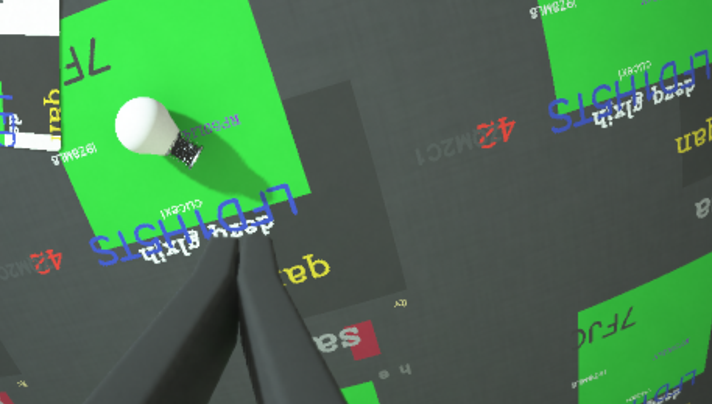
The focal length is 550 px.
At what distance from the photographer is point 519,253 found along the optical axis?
0.900 ft

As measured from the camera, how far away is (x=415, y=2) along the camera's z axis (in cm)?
21.9

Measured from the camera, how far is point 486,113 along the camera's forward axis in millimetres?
242

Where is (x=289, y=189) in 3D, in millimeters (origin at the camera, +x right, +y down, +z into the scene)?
(-30, -5, 245)

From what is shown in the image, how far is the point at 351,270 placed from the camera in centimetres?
26.6

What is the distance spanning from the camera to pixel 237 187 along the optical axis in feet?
0.795

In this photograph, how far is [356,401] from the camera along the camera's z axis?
0.302 m

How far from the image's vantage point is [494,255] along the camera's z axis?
27.3cm

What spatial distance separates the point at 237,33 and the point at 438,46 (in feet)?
0.278

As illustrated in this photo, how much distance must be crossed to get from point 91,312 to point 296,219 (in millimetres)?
121

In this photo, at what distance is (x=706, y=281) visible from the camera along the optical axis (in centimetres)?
30.5

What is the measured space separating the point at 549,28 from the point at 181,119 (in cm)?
16.7

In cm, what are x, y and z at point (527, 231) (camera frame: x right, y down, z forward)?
(8.6, 1.6, 27.0)
